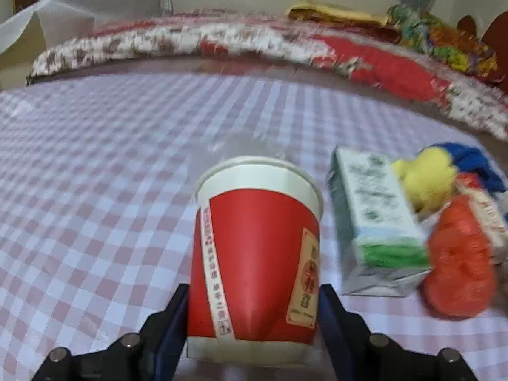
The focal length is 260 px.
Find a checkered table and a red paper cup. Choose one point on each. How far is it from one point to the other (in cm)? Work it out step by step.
Checkered table: at (48, 197), depth ≈ 20.6 cm
Red paper cup: at (257, 248), depth ≈ 9.7 cm
Offset in the image plane ≈ 21.5 cm
Depth offset = 20.6 - 9.7 = 10.9 cm
Straight-line distance = √(offset in the image plane² + depth offset²) = √(21.5² + 10.9²) = 24.1 cm
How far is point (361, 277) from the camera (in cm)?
14.9
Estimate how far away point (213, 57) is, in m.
0.445
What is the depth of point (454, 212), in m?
0.166
